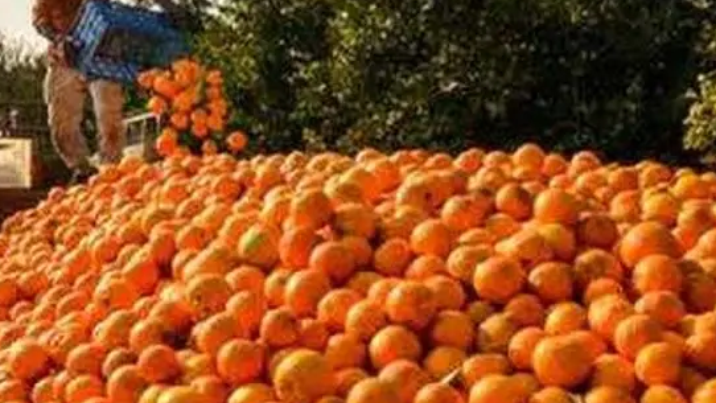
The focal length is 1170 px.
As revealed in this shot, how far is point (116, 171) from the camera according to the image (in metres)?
5.85

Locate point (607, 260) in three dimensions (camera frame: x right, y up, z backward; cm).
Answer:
(70, -17, -329)

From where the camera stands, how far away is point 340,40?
11.2m

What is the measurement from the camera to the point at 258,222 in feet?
12.5

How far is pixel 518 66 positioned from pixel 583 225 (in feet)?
20.3

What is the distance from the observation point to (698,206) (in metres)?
3.74

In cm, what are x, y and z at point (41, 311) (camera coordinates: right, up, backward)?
(-114, -40, -423)

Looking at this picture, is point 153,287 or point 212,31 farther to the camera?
point 212,31

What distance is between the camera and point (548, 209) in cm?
356

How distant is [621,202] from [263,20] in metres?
11.7

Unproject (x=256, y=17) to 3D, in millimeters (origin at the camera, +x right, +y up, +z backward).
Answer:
(-1298, 2350, -15269)

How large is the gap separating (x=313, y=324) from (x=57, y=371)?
1.02 metres

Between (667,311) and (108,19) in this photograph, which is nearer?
(667,311)

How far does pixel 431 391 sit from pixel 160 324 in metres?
1.02

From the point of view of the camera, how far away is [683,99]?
374 inches

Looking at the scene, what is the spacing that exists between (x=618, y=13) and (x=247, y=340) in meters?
7.27

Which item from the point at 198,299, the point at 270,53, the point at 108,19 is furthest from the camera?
the point at 270,53

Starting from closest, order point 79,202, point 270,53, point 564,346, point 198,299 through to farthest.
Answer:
point 564,346
point 198,299
point 79,202
point 270,53

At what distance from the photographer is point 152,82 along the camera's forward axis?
30.6 feet

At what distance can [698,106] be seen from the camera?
7.15 meters

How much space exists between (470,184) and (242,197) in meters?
1.01

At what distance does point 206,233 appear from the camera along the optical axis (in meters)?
4.04

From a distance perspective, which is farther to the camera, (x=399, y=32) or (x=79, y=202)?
(x=399, y=32)
